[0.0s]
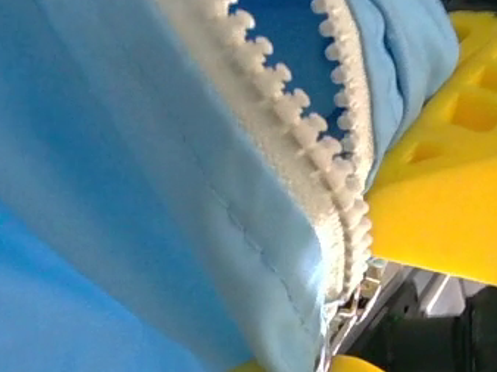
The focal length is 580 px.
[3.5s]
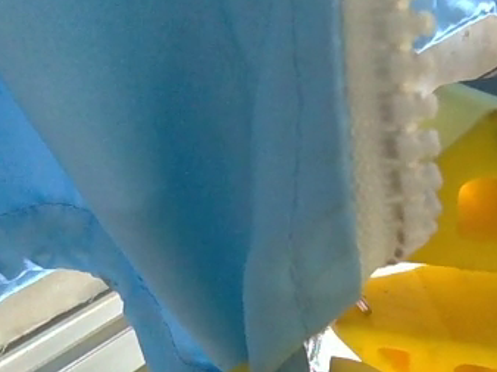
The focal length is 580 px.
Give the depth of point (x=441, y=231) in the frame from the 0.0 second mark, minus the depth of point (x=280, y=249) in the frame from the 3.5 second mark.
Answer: 28 mm
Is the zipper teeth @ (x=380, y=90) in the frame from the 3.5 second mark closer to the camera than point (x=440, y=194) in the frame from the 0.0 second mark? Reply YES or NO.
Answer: YES
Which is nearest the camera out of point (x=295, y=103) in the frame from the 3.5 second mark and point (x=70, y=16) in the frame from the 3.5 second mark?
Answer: point (x=295, y=103) in the frame from the 3.5 second mark
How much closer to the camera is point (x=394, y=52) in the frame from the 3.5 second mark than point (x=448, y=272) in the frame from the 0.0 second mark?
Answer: 38 mm
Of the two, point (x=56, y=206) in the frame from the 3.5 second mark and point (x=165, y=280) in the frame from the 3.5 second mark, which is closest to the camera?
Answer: point (x=165, y=280) in the frame from the 3.5 second mark
